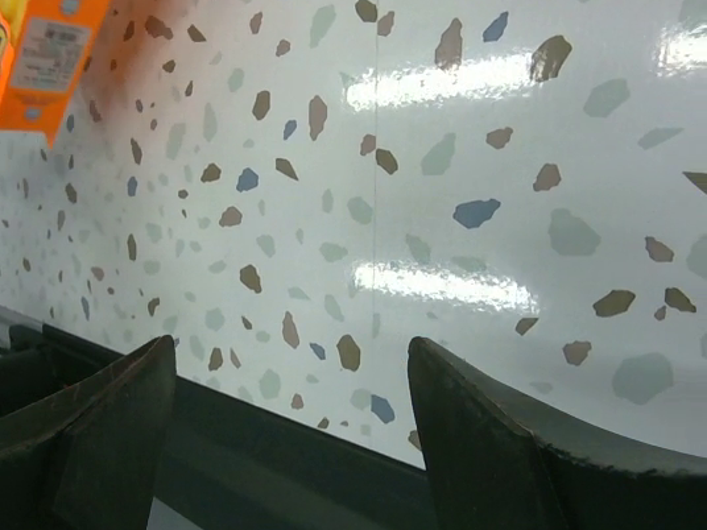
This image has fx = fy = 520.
end effector lateral offset to the orange smiley-sponge pack seen at (23, 20) (centimetres; positive means right):
-14.0
depth at the orange smiley-sponge pack seen at (23, 20) (centimetres):
26.5
